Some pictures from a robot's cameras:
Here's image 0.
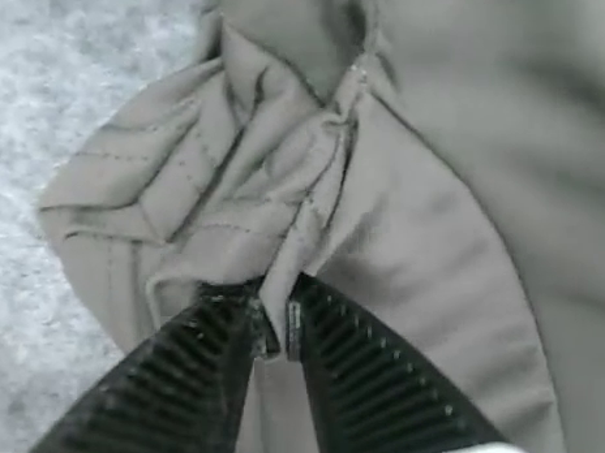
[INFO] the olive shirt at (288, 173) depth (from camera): 123 mm.
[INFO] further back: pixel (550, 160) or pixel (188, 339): Pixel (550, 160).
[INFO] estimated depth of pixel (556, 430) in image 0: 159 mm.
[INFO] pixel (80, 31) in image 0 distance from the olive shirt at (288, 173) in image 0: 50 mm.
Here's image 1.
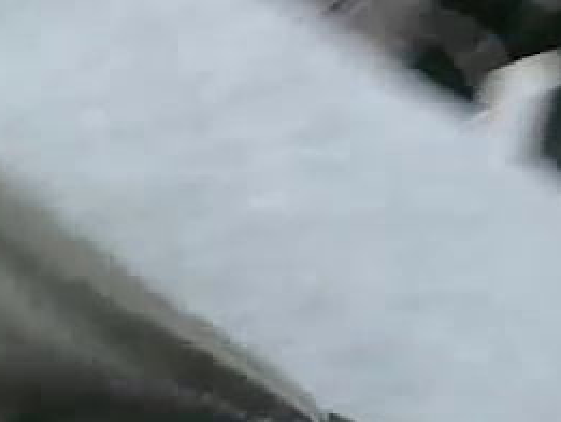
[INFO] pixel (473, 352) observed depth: 459 mm.
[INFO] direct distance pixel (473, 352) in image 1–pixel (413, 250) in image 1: 58 mm.
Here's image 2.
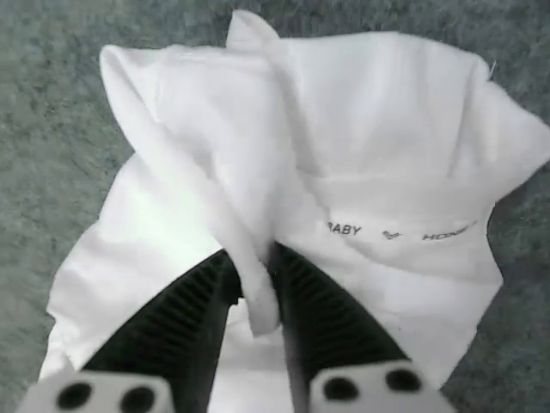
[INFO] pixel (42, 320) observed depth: 182 mm.
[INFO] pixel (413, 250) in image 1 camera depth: 478 mm.
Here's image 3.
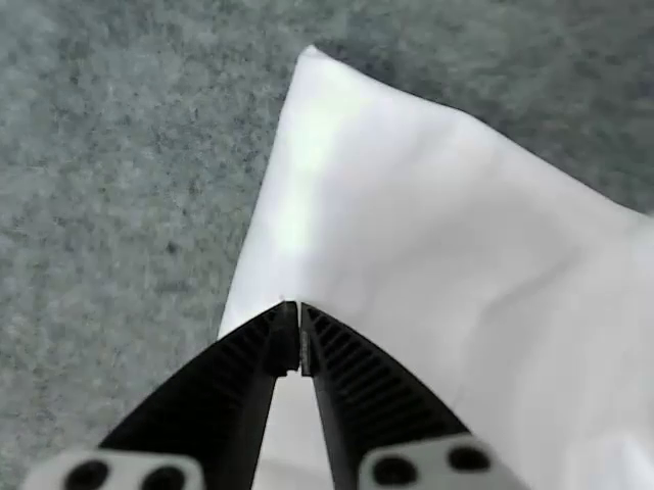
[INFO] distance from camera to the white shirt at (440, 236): 147 mm.
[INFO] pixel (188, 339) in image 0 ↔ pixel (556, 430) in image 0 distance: 109 mm.
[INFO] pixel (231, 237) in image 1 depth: 451 mm.
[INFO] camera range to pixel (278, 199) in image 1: 470 mm.
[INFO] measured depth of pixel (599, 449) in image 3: 154 mm.
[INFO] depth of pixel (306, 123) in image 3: 137 mm.
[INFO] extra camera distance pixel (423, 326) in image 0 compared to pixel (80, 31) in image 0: 24 mm.
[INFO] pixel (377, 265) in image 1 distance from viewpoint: 468 mm.
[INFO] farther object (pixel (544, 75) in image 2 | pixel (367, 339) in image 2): Pixel (544, 75) in image 2.
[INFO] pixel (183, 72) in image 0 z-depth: 120 mm.
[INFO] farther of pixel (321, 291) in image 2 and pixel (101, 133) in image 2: Pixel (101, 133) in image 2.
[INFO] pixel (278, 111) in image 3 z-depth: 142 mm.
